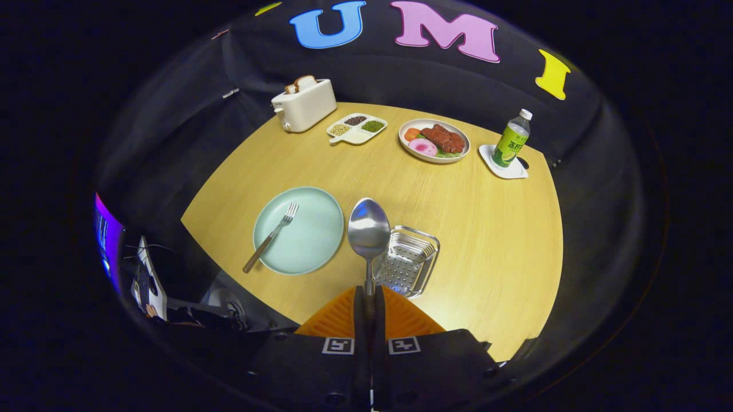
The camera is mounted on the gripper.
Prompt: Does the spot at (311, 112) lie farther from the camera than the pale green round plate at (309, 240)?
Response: Yes.

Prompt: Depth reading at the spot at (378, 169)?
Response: 443 mm.

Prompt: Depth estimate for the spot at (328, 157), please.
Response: 484 mm.

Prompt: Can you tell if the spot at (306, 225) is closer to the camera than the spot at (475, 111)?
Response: Yes.

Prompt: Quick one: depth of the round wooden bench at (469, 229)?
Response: 340 mm.

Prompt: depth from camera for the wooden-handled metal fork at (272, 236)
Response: 354 mm.

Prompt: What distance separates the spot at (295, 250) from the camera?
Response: 346 mm.

